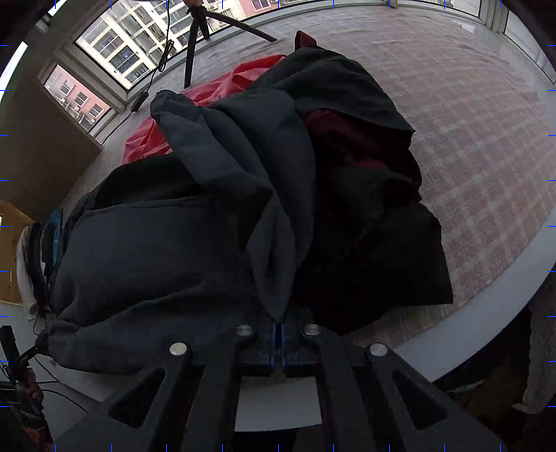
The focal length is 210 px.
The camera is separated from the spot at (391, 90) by 8.3 inches.
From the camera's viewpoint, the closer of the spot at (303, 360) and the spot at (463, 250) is the spot at (303, 360).
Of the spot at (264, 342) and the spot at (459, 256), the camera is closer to the spot at (264, 342).
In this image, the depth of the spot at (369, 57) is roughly 9.4 inches.
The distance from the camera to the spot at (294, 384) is 6.6 inches.
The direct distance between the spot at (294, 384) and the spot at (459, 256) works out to 7.8 inches.
